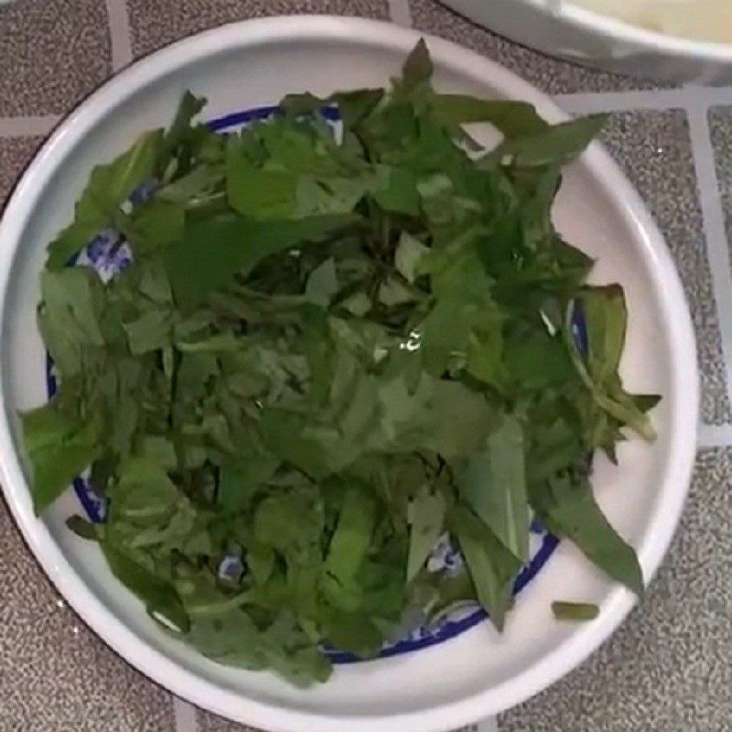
Quick check: the chopped green leafy vegetable located at (x=333, y=371) wider than 3 in?
yep

How long is the dark green leaf located at (x=106, y=196) please in inches? Use a full sentence.
In the real world, the longest dimension of the dark green leaf located at (x=106, y=196) is about 2.2 in.

